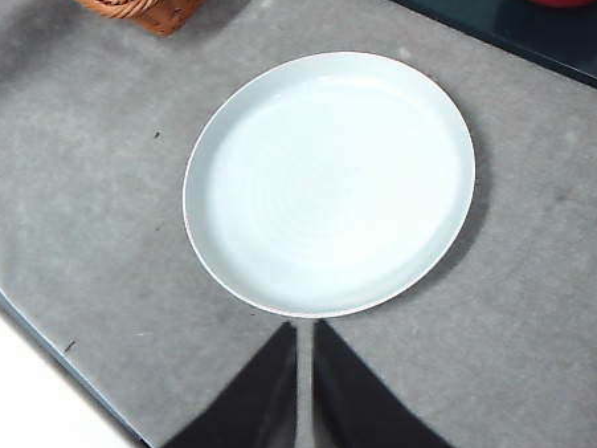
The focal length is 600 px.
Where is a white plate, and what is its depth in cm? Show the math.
Location: (327, 191)
Opposite edges: (184, 184), (473, 184)
Apparent size = 473 - 184 = 289 px
Real size: about 18.4 cm
Depth = focal length * real size / apparent size = 600 * 18.4 / 289 = 38.2 cm
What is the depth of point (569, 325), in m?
0.317
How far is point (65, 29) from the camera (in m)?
0.517
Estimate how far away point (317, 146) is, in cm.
39.9
